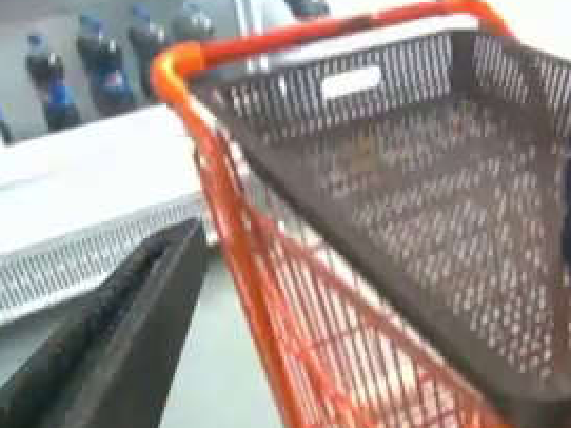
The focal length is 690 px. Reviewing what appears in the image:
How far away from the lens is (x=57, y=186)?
64.35 inches

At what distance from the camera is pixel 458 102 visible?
29.58 inches

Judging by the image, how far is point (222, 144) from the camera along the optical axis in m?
0.649

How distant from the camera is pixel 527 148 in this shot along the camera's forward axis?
651 mm

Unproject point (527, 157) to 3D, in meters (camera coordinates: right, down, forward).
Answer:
(0.229, -0.055, 0.638)

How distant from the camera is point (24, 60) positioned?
166.2cm

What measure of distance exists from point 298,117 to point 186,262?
64.2 cm

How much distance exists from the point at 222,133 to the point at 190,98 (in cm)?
4.5

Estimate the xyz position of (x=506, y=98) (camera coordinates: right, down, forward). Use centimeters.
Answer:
(23.3, -12.3, 71.8)

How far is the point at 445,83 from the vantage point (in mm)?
789

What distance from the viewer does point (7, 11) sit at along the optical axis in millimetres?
1627

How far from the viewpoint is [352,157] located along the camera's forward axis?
704 millimetres

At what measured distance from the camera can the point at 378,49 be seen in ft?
2.520

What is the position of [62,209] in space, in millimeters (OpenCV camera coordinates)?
(-479, -2, 1656)

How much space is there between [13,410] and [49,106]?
1.644m
